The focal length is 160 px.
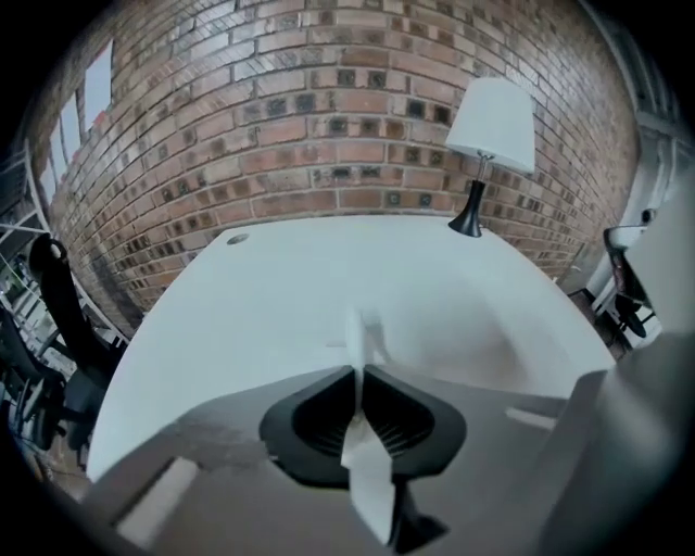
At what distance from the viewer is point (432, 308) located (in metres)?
0.191

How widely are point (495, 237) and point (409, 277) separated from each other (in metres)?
0.377

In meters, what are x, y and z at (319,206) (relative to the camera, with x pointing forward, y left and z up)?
(0.422, 0.095, 0.214)

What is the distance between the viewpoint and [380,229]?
0.368 meters

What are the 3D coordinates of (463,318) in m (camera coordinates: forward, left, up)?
(0.178, -0.134, -0.042)

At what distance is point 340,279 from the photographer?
0.762 ft

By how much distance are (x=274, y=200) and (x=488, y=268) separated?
1.728ft

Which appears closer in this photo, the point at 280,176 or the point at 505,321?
the point at 505,321

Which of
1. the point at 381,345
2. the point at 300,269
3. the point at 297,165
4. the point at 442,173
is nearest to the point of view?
the point at 381,345

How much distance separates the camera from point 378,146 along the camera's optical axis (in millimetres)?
333

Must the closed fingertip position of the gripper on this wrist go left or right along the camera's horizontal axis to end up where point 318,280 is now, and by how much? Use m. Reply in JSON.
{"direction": "left", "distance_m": 0.059}

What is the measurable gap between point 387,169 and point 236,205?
0.426 m

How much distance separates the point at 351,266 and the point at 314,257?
0.228 ft

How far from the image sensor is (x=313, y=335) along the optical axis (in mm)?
165

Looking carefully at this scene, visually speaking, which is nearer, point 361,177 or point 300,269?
point 300,269

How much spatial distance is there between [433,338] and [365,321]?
0.250 feet

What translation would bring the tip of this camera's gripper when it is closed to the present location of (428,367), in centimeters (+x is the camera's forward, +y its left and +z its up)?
(2.7, -6.2, -2.5)

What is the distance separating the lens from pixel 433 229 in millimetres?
381

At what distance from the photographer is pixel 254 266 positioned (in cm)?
26.0

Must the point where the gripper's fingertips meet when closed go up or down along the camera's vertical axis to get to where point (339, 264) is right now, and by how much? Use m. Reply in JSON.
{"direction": "up", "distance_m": 0.085}

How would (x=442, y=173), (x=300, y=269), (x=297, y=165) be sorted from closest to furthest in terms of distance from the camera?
(x=300, y=269), (x=297, y=165), (x=442, y=173)

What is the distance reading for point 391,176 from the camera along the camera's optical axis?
387 mm

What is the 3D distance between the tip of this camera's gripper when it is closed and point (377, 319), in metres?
0.073

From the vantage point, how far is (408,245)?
31.0 cm

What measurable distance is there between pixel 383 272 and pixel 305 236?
0.201 m

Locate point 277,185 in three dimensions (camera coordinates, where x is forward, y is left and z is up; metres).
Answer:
(0.366, 0.200, 0.259)

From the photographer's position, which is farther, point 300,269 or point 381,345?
point 300,269
